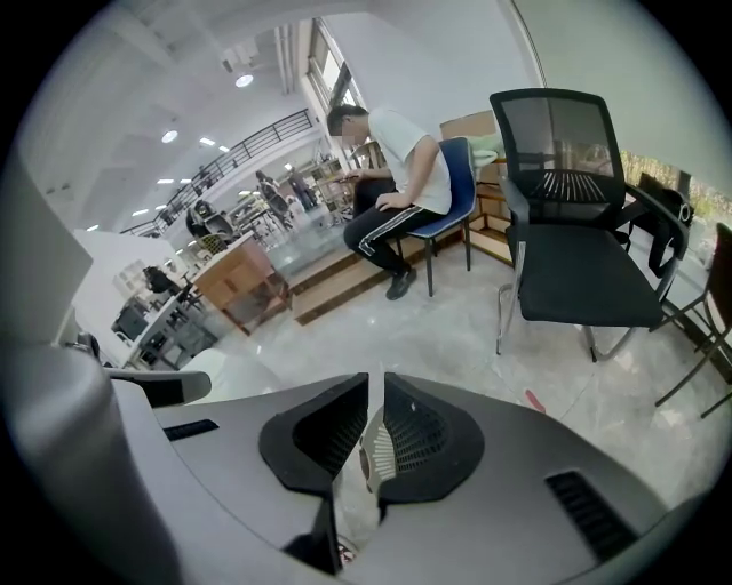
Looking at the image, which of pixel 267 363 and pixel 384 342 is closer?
pixel 384 342

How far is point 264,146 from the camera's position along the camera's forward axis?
4.180m

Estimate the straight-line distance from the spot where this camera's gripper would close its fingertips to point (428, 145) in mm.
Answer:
788

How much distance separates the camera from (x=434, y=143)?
0.536 meters

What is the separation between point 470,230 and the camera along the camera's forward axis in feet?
3.839

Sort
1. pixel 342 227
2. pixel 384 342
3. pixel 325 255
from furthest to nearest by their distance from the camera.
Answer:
pixel 342 227 → pixel 325 255 → pixel 384 342

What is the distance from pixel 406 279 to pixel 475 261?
1.713 feet

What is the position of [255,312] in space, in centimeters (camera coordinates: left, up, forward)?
(113.2, -20.1, 144.5)

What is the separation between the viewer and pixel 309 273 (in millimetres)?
1494

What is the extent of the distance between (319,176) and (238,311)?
2.501 m

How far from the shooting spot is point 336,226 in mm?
2004

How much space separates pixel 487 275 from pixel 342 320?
3.277 feet

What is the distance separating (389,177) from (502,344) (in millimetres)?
1147

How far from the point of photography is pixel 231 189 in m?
4.519

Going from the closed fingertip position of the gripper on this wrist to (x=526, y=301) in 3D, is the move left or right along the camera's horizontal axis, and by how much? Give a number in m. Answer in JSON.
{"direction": "right", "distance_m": 0.382}

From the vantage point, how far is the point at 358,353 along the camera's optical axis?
3.004 feet

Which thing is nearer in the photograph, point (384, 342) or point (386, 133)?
point (386, 133)

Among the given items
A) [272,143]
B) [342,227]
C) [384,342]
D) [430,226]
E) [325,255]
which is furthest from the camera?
[272,143]

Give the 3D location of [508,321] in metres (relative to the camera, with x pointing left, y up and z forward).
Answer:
(-0.414, -0.094, 0.452)

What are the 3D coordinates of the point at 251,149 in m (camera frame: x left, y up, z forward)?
(4.147, 4.790, 4.046)

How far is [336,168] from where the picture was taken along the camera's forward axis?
8.385 ft

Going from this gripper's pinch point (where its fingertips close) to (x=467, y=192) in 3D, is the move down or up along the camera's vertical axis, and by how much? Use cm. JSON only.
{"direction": "up", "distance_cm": 57.9}

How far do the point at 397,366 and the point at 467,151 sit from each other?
3.696 ft

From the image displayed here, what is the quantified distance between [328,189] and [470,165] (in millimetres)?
2700

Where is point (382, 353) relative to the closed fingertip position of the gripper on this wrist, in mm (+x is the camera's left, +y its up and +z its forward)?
(-48, -270, 757)

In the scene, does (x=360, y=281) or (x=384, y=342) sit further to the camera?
(x=360, y=281)

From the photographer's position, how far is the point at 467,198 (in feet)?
2.615
